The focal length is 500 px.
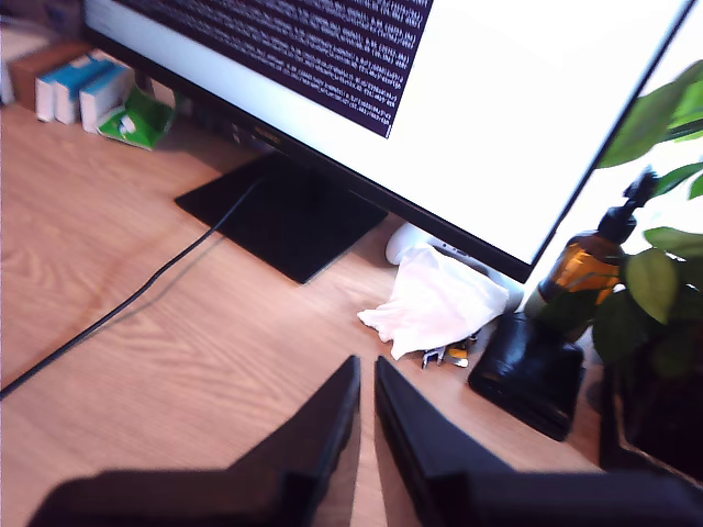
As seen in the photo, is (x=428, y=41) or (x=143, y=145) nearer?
(x=428, y=41)

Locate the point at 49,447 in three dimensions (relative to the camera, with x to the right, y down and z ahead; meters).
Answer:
(-0.211, 0.127, 0.344)

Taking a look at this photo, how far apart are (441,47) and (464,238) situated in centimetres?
15.3

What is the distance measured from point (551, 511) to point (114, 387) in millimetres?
401

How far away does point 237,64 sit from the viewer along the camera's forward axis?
0.475 metres

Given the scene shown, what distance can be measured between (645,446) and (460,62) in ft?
1.162

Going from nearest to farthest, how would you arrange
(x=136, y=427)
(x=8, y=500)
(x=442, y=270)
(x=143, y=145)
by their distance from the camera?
(x=8, y=500)
(x=136, y=427)
(x=442, y=270)
(x=143, y=145)

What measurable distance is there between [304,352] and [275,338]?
0.030 meters

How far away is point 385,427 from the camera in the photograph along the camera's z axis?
0.103 metres

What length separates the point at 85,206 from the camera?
0.530 metres

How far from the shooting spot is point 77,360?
1.303ft

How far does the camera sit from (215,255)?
521 mm

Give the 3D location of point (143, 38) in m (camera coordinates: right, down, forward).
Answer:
(-0.224, -0.235, 0.524)

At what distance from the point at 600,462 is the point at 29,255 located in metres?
0.546

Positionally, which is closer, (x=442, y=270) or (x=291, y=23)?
(x=291, y=23)

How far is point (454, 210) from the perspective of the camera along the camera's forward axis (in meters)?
0.423

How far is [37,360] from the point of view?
15.33 inches

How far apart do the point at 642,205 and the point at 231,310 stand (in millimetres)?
388

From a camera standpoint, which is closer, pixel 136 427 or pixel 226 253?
pixel 136 427

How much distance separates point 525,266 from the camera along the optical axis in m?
0.412

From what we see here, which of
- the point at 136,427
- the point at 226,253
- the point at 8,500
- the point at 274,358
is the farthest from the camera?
the point at 226,253

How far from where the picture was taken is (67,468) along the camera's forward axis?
33.7cm

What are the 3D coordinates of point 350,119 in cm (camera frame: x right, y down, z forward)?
(-0.6, -12.7, 43.7)
